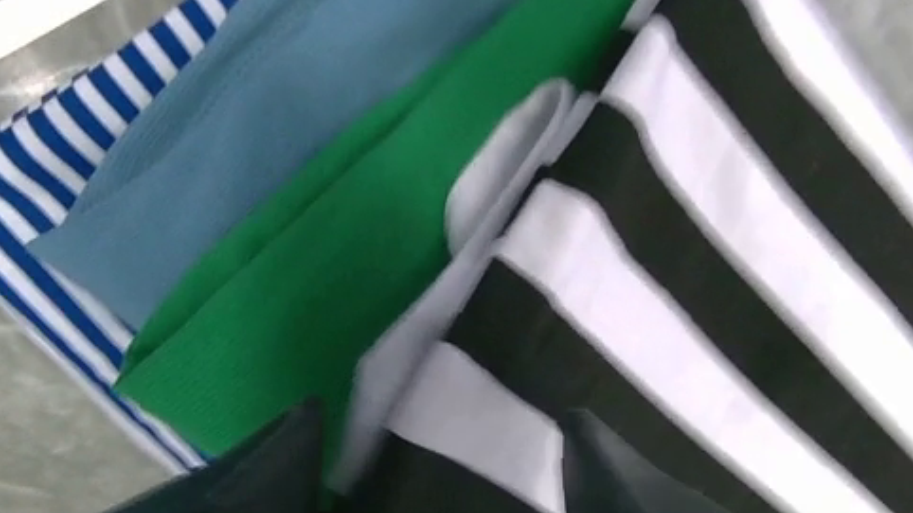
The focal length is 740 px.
How far in front of the end effector tip, along its axis, is the green cloth at (269, 324) (m)? Leave out the unit.
Answer:
0.027
Distance of the striped cloth at (29, 167) from the gripper fingertips (m)? Leave out the unit.
Answer:
0.133
so is the green cloth at (269, 324) left of the tool tip or what
Answer:
Yes.
